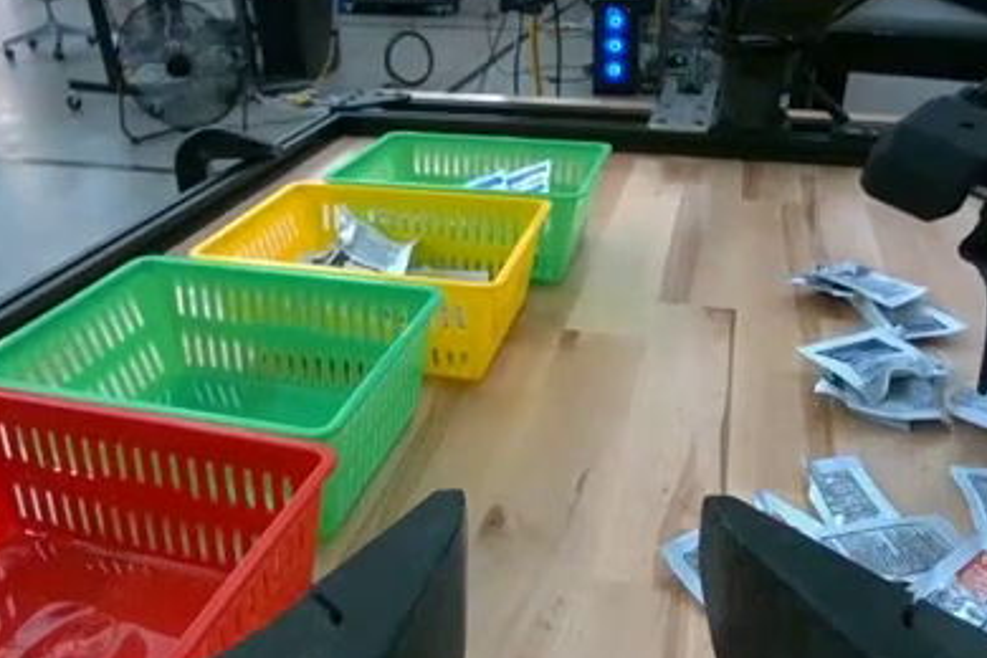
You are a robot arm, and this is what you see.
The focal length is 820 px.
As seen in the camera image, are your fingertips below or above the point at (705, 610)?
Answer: Above.
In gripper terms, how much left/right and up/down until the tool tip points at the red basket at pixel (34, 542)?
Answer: Left 189 millimeters, down 102 millimeters.
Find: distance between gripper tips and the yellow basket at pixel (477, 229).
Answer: About 374 millimeters.
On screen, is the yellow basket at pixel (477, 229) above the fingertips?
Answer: Yes.
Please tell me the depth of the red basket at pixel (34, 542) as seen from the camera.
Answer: About 300 millimeters.
